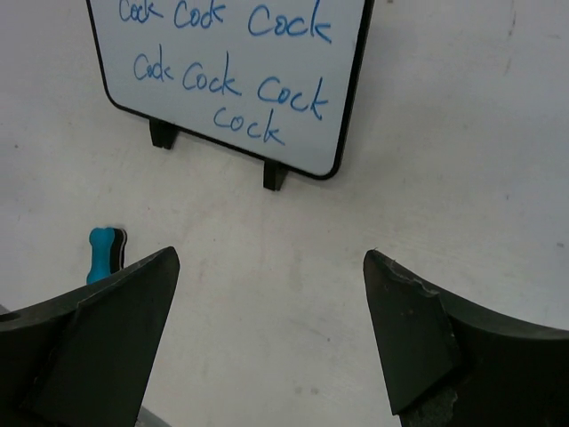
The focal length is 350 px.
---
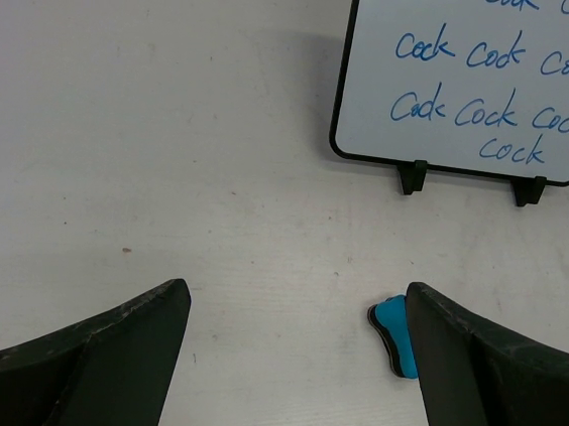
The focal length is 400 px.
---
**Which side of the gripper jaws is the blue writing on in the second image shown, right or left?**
Right

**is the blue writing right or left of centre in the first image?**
Left

